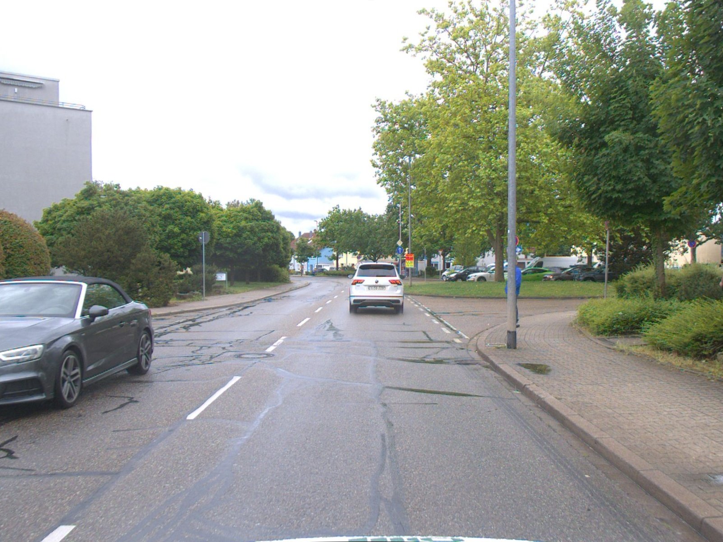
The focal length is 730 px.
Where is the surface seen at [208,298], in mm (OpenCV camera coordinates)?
(-7169, 1233, 34367)

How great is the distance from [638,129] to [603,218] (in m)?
2.20

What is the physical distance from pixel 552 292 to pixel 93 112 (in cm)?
3056

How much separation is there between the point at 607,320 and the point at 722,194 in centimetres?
442

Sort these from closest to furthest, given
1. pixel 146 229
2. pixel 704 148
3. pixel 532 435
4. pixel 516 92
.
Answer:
pixel 532 435
pixel 704 148
pixel 516 92
pixel 146 229

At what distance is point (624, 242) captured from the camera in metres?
43.5

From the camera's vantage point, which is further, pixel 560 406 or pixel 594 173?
pixel 594 173

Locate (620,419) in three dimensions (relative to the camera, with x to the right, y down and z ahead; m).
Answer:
(2.46, 1.35, 6.93)

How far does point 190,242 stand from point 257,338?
89.2ft

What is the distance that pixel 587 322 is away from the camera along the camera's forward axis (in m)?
16.6

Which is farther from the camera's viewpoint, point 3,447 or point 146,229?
point 146,229

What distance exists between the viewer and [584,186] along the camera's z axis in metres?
17.8

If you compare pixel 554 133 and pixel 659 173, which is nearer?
pixel 659 173

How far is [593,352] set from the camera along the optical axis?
1200cm

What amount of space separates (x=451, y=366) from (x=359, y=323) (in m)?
8.30

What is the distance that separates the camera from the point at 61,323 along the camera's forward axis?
8568mm

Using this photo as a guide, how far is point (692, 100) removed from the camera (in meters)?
11.1

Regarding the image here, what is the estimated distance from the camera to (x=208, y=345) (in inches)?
577

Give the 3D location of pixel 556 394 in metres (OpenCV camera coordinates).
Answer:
(2.26, 1.36, 8.44)

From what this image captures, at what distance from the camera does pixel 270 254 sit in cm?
5151

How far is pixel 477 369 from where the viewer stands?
11142mm

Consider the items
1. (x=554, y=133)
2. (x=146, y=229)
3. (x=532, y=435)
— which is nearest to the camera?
(x=532, y=435)

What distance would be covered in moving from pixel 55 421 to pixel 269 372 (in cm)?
369
